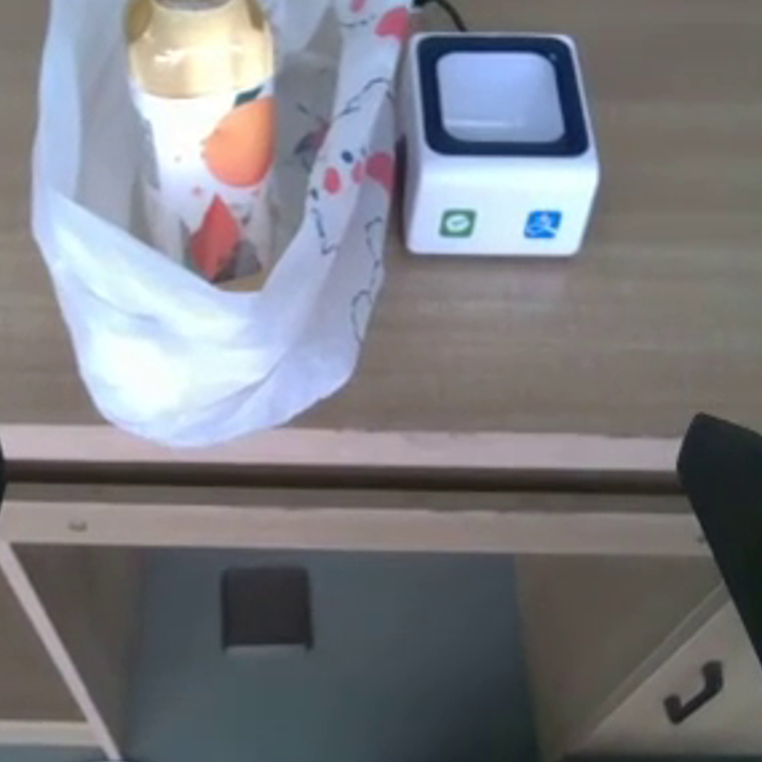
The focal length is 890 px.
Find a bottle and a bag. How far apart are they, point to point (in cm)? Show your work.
Bottle: pixel (199, 33), depth ≈ 34.7 cm
Bag: pixel (212, 362), depth ≈ 34.8 cm
Difference across the image ≈ 13.0 cm
Depth difference = 34.8 - 34.7 = 0.1 cm
Distance = sqrt(difference across the image^2 + depth difference^2) = sqrt(13.0^2 + 0.1^2) = 13.0 cm
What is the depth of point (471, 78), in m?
0.470
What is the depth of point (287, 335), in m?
0.357
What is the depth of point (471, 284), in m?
0.477
